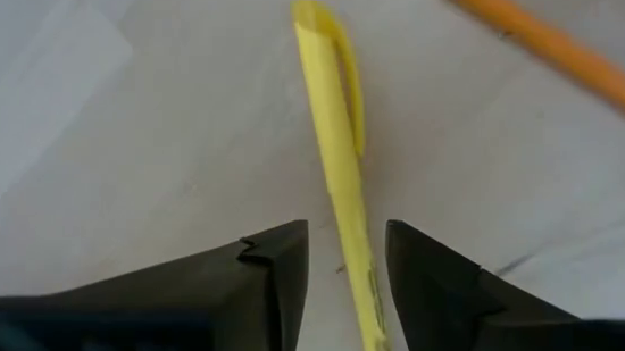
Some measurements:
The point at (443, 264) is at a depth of 3.0 in.
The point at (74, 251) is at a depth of 5.6 in.
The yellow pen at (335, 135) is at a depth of 5.0 in.
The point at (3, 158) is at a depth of 5.4 in.
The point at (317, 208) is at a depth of 5.3 in.
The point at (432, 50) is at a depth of 5.0 in.
